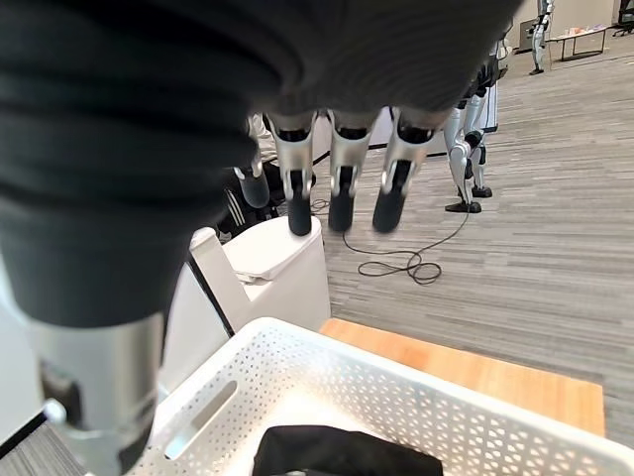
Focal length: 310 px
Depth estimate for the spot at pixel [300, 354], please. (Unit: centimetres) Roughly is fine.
Approximately 44 cm

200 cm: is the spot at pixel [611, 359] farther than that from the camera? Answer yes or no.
No

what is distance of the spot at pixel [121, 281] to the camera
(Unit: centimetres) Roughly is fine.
Approximately 7 cm

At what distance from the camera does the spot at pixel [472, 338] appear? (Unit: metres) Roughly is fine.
Approximately 1.13 m

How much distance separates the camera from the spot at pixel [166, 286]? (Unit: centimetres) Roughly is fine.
Approximately 8 cm

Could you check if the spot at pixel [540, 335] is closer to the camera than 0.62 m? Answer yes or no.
No

